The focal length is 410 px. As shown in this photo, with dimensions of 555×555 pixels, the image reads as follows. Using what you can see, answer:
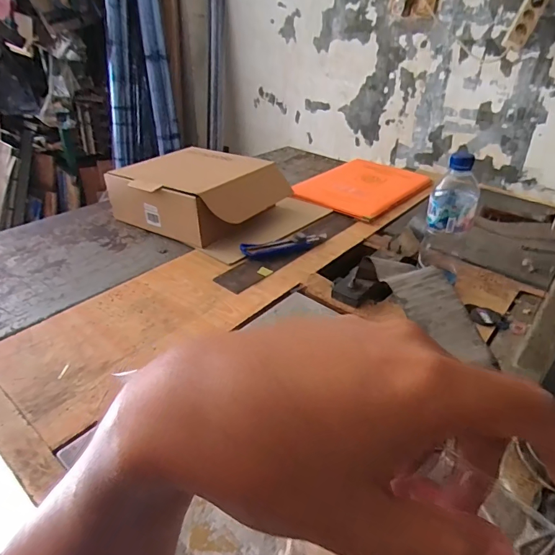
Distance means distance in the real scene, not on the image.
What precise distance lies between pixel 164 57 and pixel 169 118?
0.295m

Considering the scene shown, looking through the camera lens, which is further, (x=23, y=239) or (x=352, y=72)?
(x=352, y=72)

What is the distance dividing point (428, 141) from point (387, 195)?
82.5cm

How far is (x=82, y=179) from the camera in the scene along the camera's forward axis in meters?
2.459

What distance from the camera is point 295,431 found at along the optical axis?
126 mm

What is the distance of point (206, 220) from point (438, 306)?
1.533 ft

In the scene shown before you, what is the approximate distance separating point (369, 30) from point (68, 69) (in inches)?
60.07

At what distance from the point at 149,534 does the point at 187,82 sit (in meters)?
2.351

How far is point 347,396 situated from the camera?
0.414 feet

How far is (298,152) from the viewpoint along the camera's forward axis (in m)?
1.439

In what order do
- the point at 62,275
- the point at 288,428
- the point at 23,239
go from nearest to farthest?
the point at 288,428 → the point at 62,275 → the point at 23,239

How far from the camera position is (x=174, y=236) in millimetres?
836

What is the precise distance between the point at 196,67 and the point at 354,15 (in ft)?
2.954

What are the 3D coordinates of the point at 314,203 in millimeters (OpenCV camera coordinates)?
(85, -169, 953)

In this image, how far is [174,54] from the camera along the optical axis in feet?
7.036

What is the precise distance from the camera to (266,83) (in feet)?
7.053

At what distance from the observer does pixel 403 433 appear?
0.124 m

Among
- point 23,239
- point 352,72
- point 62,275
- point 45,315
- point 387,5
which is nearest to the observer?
point 45,315

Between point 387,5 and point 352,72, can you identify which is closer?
point 387,5

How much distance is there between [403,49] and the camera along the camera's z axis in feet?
5.278

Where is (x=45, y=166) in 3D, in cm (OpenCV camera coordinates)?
(-142.0, -68.2, 253.7)

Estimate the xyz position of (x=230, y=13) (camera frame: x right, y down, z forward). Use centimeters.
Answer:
(-24.6, -136.8, 215.0)

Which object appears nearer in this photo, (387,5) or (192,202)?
(192,202)
